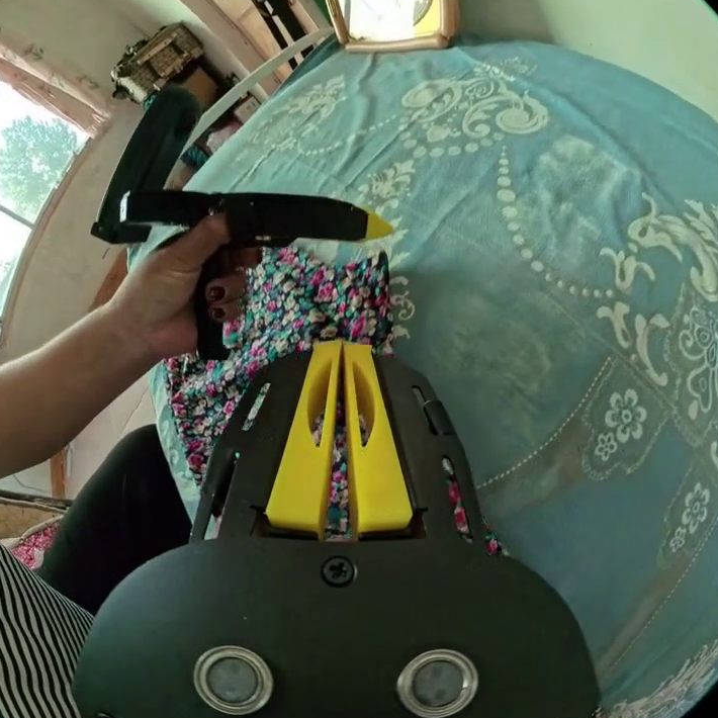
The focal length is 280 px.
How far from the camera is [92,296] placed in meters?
2.140

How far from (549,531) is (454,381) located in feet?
0.450

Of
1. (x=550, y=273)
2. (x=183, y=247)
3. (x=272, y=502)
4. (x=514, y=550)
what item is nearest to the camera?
(x=272, y=502)

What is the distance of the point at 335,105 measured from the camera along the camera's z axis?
0.422 metres

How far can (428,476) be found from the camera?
7.0 centimetres

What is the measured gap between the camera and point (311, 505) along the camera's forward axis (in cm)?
6.2

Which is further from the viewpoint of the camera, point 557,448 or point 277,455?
point 557,448

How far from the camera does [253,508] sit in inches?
2.35

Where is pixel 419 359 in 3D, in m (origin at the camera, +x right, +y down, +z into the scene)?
(0.051, 0.000, 0.237)

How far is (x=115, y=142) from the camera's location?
1403 millimetres

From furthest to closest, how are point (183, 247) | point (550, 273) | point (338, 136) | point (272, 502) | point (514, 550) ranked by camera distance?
1. point (338, 136)
2. point (550, 273)
3. point (514, 550)
4. point (183, 247)
5. point (272, 502)

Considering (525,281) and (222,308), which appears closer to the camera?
(222,308)

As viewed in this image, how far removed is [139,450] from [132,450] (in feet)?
0.033

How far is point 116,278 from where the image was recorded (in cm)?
219.8

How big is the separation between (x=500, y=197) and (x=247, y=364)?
31.9 centimetres

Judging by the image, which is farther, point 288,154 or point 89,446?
point 89,446

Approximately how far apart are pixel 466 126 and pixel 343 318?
0.308 m

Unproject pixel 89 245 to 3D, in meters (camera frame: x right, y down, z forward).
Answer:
(-2.610, -1.114, 1.843)

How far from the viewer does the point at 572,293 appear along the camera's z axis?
19.6 centimetres

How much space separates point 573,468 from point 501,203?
244 millimetres

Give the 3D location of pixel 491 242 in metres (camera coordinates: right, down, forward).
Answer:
(0.125, -0.106, 0.236)

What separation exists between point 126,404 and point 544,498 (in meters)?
2.148

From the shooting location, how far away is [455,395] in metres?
0.217
